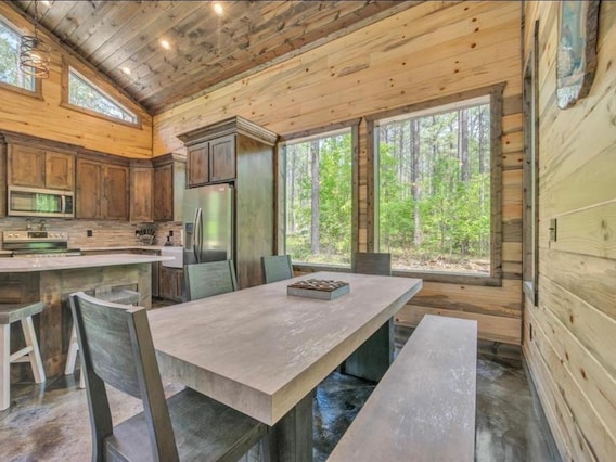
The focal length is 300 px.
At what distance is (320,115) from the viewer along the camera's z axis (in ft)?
12.6

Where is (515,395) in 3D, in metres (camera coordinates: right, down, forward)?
(1.46, 1.16, 2.15)

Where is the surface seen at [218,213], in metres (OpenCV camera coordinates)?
(-1.13, -0.22, 3.76)

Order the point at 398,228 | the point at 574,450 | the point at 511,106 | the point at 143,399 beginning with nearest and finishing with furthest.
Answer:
the point at 143,399 → the point at 574,450 → the point at 511,106 → the point at 398,228

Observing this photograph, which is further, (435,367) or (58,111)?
(58,111)

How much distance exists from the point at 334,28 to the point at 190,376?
13.6 ft

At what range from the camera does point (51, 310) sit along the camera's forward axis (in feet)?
7.61

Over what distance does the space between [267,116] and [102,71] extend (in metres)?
3.71

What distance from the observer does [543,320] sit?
72.2 inches

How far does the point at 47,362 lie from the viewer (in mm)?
2324

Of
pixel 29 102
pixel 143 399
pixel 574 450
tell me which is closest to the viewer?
pixel 143 399

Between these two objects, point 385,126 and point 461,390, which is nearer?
point 461,390

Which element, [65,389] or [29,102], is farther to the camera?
[29,102]

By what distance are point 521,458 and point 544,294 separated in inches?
34.7

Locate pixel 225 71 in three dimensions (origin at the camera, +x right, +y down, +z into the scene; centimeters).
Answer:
(-132, -253, 473)

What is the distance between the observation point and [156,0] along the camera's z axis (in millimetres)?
3891

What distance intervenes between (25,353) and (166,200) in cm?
361

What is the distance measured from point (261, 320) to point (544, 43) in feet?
7.43

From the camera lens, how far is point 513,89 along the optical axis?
275 cm

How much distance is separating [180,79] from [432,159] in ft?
14.6

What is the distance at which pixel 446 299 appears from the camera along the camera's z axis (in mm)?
3015

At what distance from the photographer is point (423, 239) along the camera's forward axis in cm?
320

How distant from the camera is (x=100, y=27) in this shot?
460 cm
